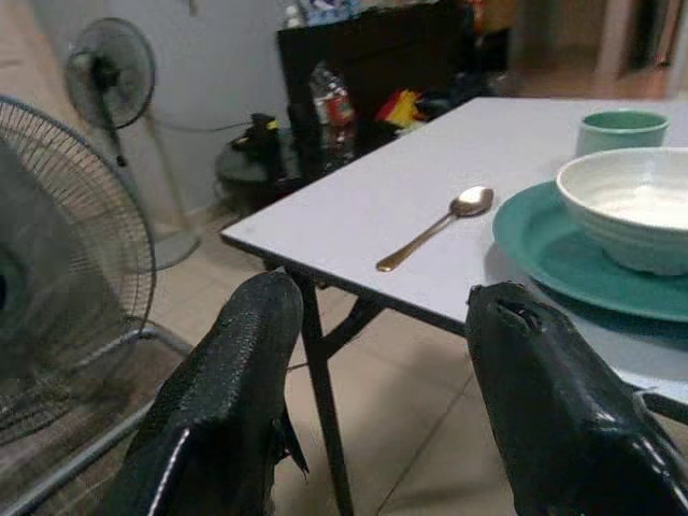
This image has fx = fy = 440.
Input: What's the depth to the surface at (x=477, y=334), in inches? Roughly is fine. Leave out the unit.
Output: 4
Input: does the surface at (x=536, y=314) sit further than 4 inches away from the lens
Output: no
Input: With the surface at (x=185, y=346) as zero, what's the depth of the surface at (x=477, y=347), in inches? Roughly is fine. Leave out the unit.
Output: -26
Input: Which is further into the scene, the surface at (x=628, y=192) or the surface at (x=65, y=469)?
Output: surface at (x=65, y=469)
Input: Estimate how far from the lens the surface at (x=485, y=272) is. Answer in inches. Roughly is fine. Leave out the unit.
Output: 15
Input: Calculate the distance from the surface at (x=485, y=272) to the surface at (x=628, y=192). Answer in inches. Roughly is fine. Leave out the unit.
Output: 6
